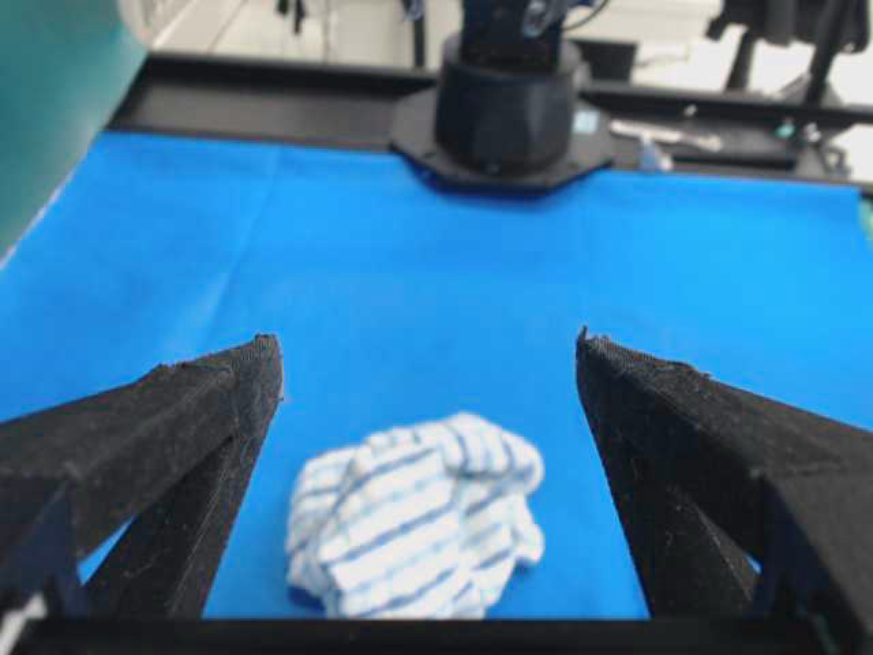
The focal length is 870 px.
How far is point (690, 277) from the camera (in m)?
0.664
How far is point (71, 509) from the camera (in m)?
0.090
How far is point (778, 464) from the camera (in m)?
0.095
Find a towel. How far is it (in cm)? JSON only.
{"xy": [413, 516], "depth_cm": 36.3}
